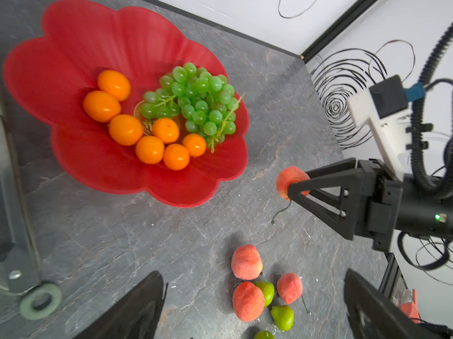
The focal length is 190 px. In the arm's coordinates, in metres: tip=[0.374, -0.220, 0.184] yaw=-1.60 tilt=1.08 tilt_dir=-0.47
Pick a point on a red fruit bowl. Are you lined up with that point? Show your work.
Red fruit bowl: pixel (95, 38)
Where the gripper would land if lowered vertically: (153, 277)
Error right in the image ≈ -0.121 m
Error up in the image ≈ 0.233 m
Image right, in the arm's axes = (cos(yaw), sin(yaw)) = (cos(-1.60), sin(-1.60)) = (-0.029, -1.000)
Image up, in the arm's axes = (-sin(yaw), cos(yaw)) = (1.000, -0.029)
Move = error right * image right + error up * image up = -0.121 * (-0.029, -1.000) + 0.233 * (1.000, -0.029) = (0.237, 0.114) m
New position = tip + move = (0.374, -0.220) + (0.237, 0.114) = (0.611, -0.106) m
Length of the move = sqrt(0.237^2 + 0.114^2) = 0.263 m
Lined up (within 0.02 m)? 0.263 >= 0.02, so no
